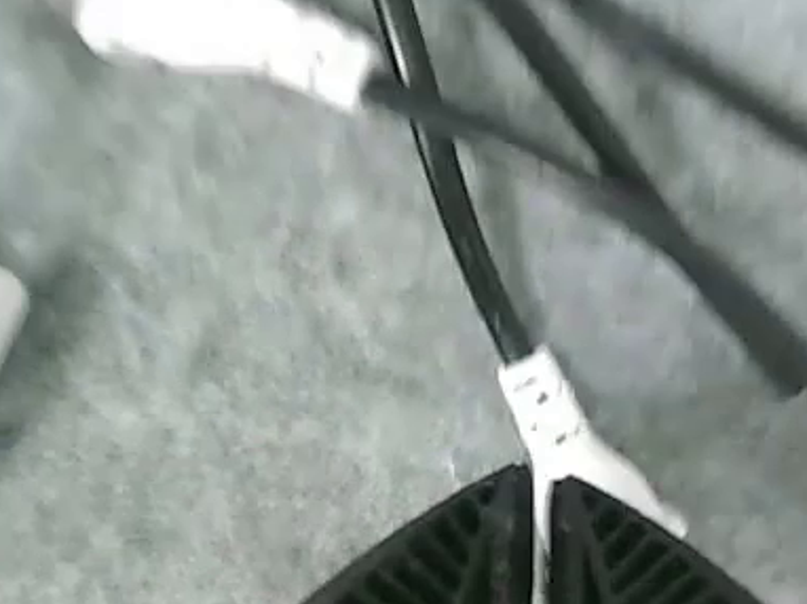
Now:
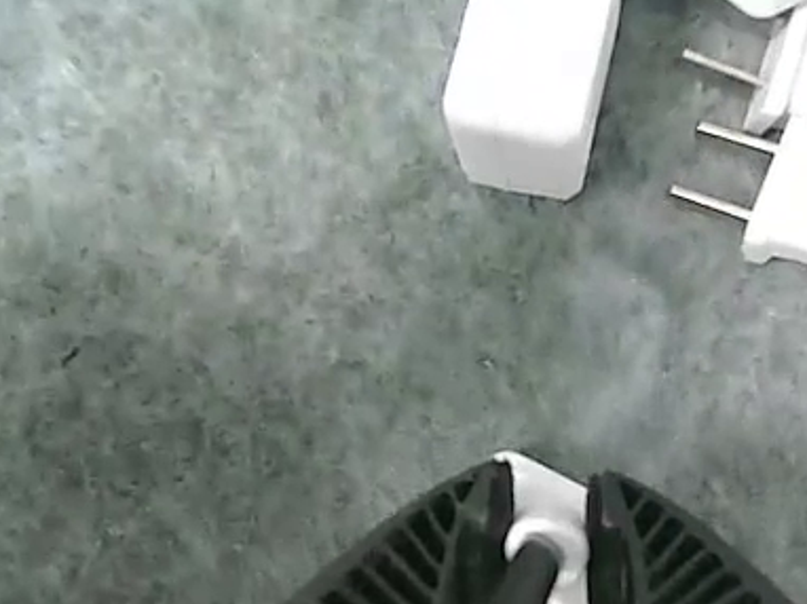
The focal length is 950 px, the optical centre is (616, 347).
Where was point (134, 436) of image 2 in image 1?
out of view
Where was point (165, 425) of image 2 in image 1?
out of view
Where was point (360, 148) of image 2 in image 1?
out of view
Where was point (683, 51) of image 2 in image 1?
out of view
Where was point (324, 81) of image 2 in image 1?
out of view
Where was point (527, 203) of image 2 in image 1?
out of view
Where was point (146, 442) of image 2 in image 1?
out of view
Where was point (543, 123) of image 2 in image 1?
out of view
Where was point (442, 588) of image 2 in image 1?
on the gripper
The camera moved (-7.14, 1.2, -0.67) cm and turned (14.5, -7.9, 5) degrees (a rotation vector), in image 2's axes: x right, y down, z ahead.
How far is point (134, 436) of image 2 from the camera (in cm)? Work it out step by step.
Match in image 1: out of view, so can't triangulate
Estimated depth ≈ 16.0 cm
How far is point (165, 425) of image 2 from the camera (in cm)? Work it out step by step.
Match in image 1: out of view, so can't triangulate
Estimated depth ≈ 16.1 cm
